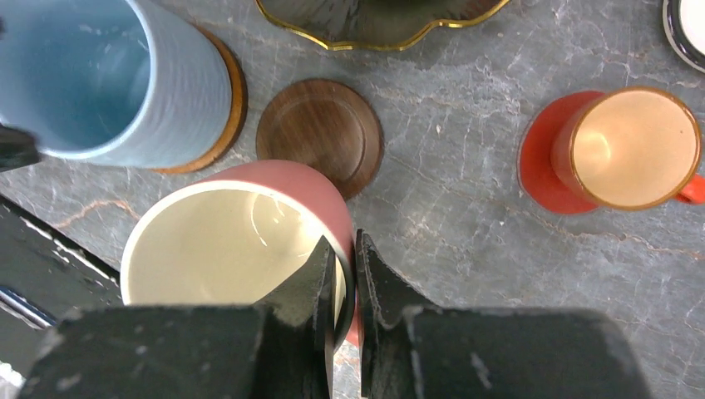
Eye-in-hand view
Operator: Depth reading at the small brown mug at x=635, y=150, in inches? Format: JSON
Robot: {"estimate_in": 7.9}
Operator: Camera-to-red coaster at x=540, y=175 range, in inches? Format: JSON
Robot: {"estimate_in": 9.6}
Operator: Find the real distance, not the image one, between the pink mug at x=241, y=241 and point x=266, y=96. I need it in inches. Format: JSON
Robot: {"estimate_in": 4.9}
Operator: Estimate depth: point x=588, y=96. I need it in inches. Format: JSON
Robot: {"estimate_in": 9.4}
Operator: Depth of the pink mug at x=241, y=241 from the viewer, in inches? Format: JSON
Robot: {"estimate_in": 7.2}
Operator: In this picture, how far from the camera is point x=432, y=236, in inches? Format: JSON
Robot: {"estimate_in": 10.1}
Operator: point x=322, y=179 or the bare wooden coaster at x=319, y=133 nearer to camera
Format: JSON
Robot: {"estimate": "point x=322, y=179"}
